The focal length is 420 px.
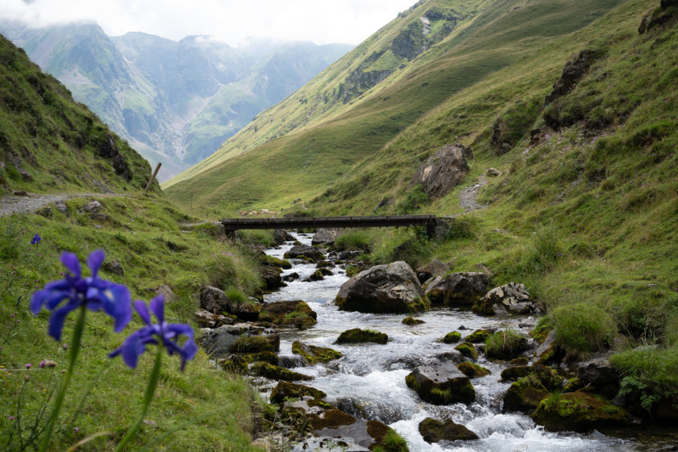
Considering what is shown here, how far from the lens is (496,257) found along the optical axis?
72.4 feet

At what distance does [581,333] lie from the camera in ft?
39.4

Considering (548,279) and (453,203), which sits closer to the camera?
(548,279)

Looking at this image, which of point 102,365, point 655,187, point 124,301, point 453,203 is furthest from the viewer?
point 453,203

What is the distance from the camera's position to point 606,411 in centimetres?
905

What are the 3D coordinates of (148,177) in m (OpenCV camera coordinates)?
(-16.05, -4.10, 35.44)

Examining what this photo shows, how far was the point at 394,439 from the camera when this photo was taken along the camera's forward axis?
8406 millimetres

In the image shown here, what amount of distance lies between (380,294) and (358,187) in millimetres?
45861

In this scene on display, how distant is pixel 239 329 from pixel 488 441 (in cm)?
812

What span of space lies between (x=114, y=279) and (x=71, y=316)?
4.29m

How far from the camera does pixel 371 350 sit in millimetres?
14023

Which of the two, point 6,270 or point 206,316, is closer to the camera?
point 6,270

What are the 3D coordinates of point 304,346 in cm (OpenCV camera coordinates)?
(-113, 398, 1383)

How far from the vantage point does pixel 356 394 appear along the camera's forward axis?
10.6 meters

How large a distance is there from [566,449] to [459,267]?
15.5 m

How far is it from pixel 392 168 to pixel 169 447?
194 ft

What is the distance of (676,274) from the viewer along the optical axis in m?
13.3

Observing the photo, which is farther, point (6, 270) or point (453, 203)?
point (453, 203)

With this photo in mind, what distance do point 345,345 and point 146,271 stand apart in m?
7.52

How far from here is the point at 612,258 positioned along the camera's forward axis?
55.1 feet

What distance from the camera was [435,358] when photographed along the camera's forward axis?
497 inches

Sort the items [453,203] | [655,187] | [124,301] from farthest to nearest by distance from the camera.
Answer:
1. [453,203]
2. [655,187]
3. [124,301]

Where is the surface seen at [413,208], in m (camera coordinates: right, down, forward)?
(7.16, -1.71, 40.53)
